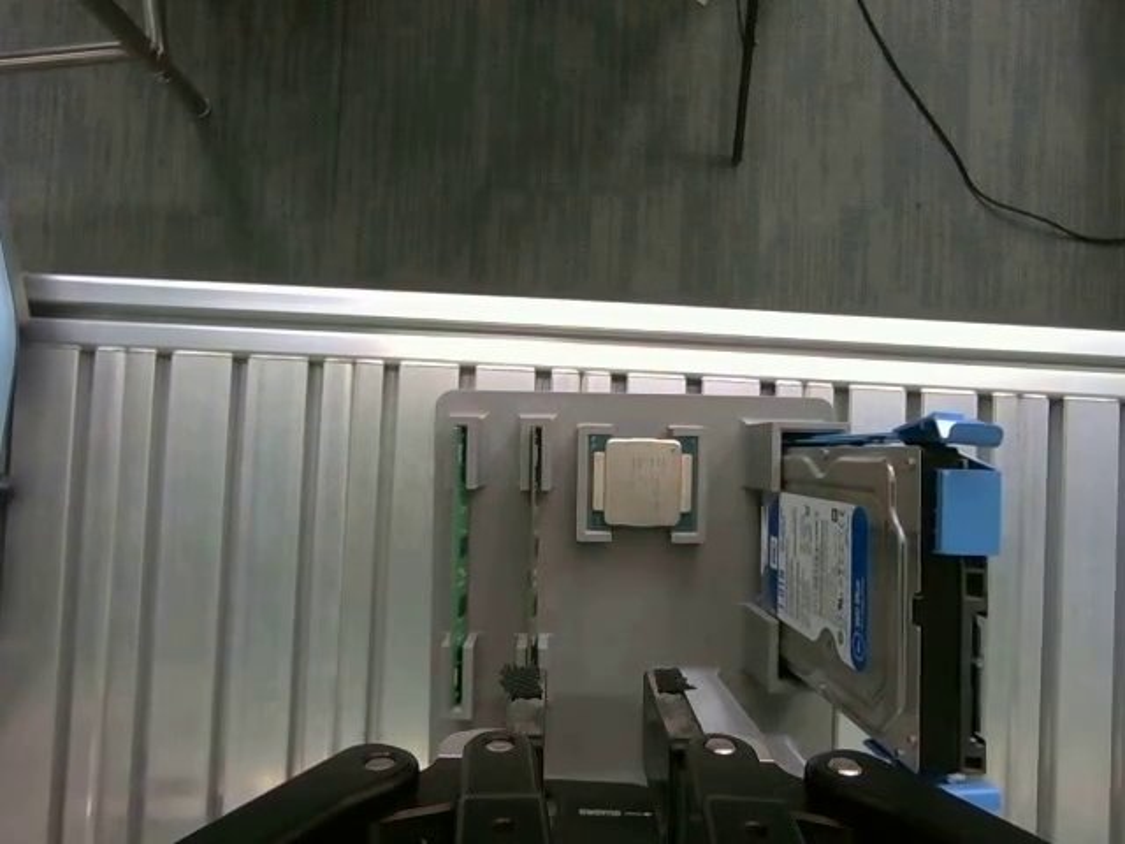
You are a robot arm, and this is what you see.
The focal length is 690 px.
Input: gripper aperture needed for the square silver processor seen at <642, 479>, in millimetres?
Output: 44 mm.
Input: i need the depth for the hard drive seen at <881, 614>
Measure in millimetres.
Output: 230 mm.
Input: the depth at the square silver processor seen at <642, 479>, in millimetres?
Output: 343 mm.
